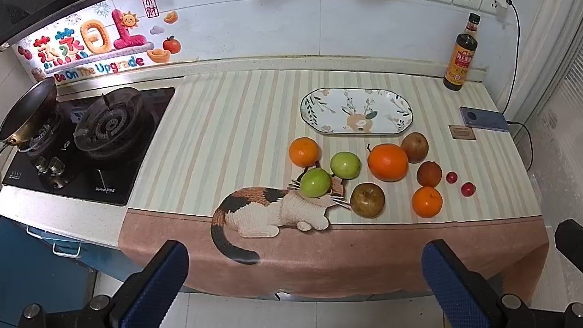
longest extent of the empty oval patterned plate located at x=356, y=111: 11.1 inches
the empty oval patterned plate located at x=356, y=111 to the small card located at x=462, y=132 dist: 11.3 inches
distance between the sauce bottle located at x=460, y=58 and the gas stove located at x=86, y=140: 41.9 inches
